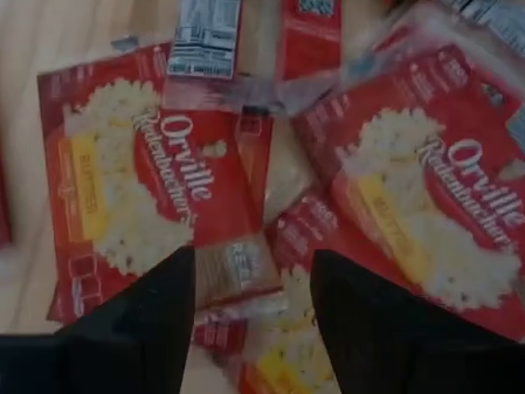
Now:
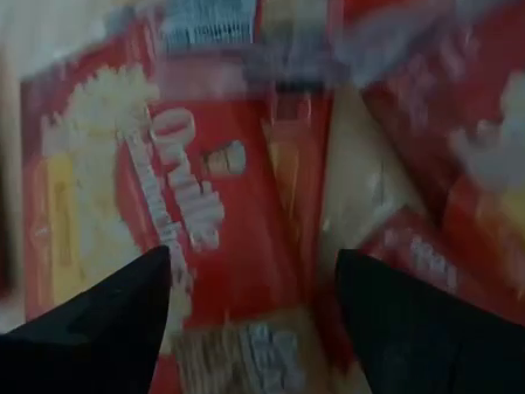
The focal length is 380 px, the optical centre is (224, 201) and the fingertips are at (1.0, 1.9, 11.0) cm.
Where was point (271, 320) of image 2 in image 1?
[244, 240]
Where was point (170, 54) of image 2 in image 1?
[173, 78]
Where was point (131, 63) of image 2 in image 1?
[143, 79]
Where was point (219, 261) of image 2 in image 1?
[211, 208]
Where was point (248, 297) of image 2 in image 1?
[230, 228]
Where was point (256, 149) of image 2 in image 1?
[233, 146]
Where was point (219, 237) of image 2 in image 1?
[211, 195]
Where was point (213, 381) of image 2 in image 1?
[209, 281]
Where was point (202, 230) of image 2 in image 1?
[200, 191]
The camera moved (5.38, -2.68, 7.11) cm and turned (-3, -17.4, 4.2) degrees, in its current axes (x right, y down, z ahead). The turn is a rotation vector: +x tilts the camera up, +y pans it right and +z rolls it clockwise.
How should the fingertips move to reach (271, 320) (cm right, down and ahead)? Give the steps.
Same point in image 1: (244, 240)
Lens distortion: small
With the camera's turn undone = (244, 240) rotated by (3, 17.4, -4.2) degrees = (367, 216)
Disparity in y = 216 − 320 = -104 px
Pixels from centre = 216 − 201 = 15 px
Depth = (focal length × move down − pixels from centre × move ahead) / disparity = (380 × (-2.68) − 15 × 7.11) / (-104) = (-1018.4 − 106.65) / (-104) = -1125.05 / (-104) = 10.8 cm
Right of the camera = (x − centre x) × depth / focal length = (271 − 224) × 10.8 / 380 = 1.3 cm
Down from the camera = (y − centre y) × depth / focal length = (320 − 201) × 10.8 / 380 = 3.4 cm
From the fingertips = (right, down, depth) − fingertips = (1.3, 3.4, 10.8) − (1.0, 1.9, 11.0) = (0.3, 1.5, -0.2) cm
Would closing now pinch that exact spot? maybe
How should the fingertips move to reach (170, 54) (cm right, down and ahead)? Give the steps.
Same point in image 1: (173, 78)
Lens distortion: small
With the camera's turn undone = (173, 78) rotated by (3, 17.4, -4.2) degrees = (279, 55)
Disparity in x = 279 − 170 = 109 px
Pixels from centre = 279 − 224 = 55 px
Depth = (focal length × move right − pixels from centre × move ahead) / disparity = (380 × 5.38 − 55 × 7.11) / 109 = (2044.4 − 391.05) / 109 = 1653.35 / 109 = 15.2 cm
Right of the camera = (x − centre x) × depth / focal length = (170 − 224) × 15.2 / 380 = -2.2 cm
Down from the camera = (y − centre y) × depth / focal length = (54 − 201) × 15.2 / 380 = -5.9 cm
From the fingertips = (right, down, depth) − fingertips = (-2.2, -5.9, 15.2) − (1.0, 1.9, 11.0) = (-3.2, -7.8, 4.2) cm
Would closing now pinch that exact spot? no
